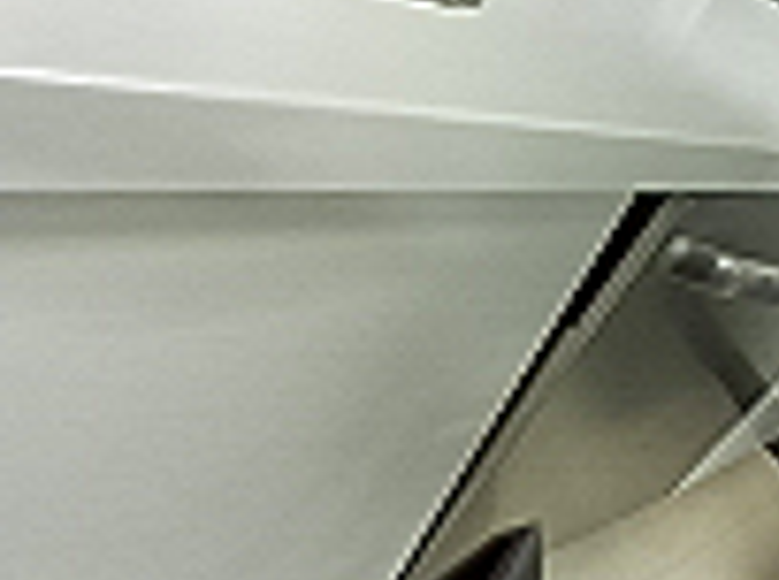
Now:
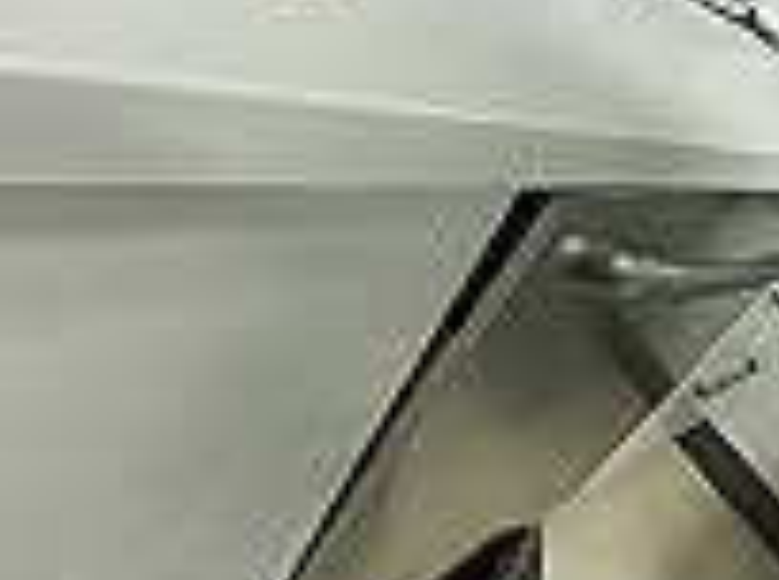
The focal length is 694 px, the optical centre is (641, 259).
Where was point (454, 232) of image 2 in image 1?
[572, 234]
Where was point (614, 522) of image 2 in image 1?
[706, 524]
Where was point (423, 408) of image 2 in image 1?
[541, 396]
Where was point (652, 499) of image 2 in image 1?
[743, 504]
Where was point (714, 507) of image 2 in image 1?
out of view
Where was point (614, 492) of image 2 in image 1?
[706, 494]
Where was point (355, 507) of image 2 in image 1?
[474, 488]
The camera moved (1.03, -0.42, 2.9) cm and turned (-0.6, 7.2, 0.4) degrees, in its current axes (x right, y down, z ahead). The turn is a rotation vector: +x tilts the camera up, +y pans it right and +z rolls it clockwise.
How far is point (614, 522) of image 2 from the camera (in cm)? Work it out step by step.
Match in image 1: (706, 524)
Lens distortion: small
With the camera's turn undone = (706, 524) rotated by (0.6, -7.2, -0.4) degrees = (620, 515)
Parallax in y = 515 - 522 = -7 px, too small to triangulate
Depth ~ 136.6 cm
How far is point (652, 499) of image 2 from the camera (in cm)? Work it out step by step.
Match in image 1: (743, 504)
Lens distortion: small
With the camera's turn undone = (743, 504) rotated by (0.6, -7.2, -0.4) degrees = (657, 493)
Parallax in y = 493 - 499 = -6 px, too small to triangulate
Depth ~ 147.7 cm
